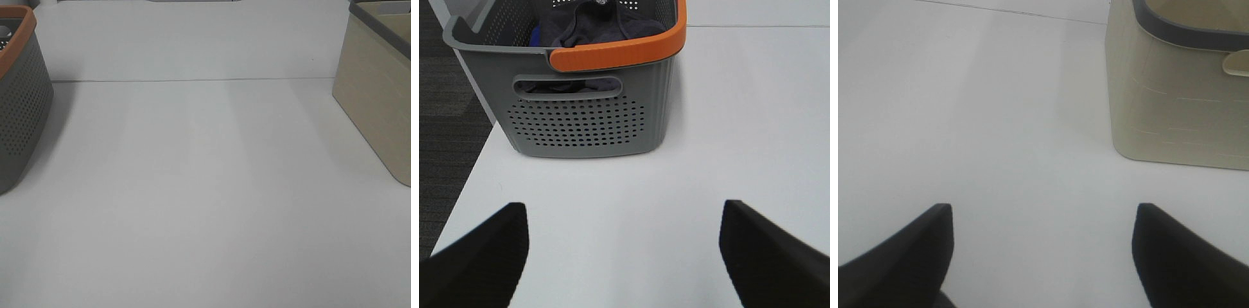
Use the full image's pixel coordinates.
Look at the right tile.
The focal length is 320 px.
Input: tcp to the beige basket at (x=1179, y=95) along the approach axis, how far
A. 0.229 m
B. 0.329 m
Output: A. 0.229 m
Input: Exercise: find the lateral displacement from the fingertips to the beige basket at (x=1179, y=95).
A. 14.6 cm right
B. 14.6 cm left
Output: A. 14.6 cm right
